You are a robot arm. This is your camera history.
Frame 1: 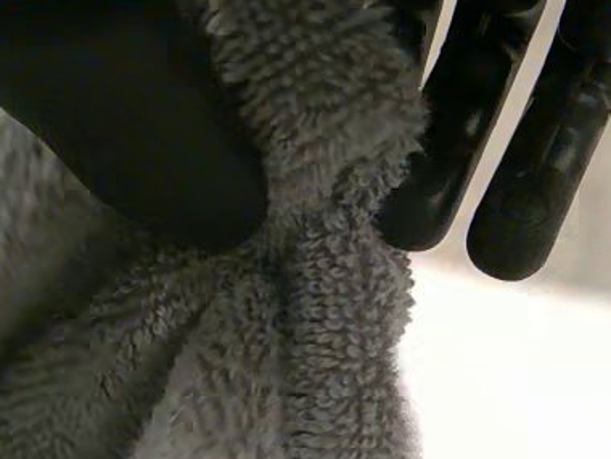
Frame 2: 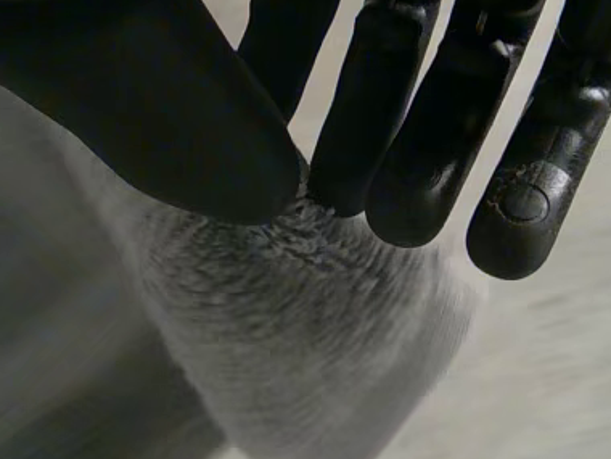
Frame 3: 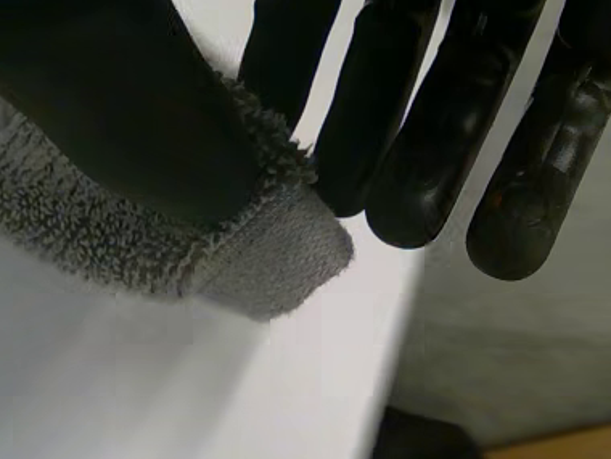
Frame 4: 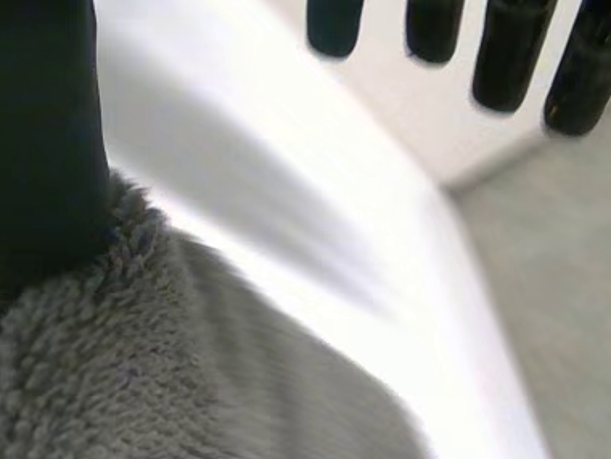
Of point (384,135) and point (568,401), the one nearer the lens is point (568,401).
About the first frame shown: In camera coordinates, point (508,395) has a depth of 0.39 m.
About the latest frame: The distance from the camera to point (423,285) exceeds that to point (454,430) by 0.13 m.
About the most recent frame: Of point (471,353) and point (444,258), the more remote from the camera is point (444,258).
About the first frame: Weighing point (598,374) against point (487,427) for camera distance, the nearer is point (487,427).
